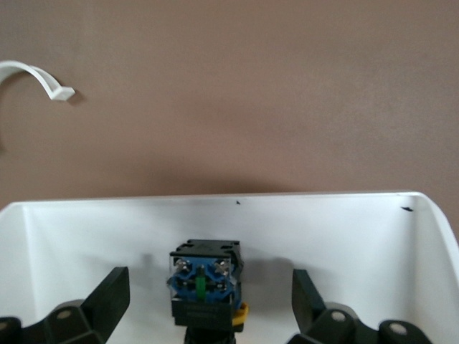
forward reach from fingertips to the white curved clip: 24.1 cm.
hand-cam up/down offset from the gripper axis to the white curved clip: Up: 14.6 cm.
L/R of the white curved clip w.r.t. gripper: Left.
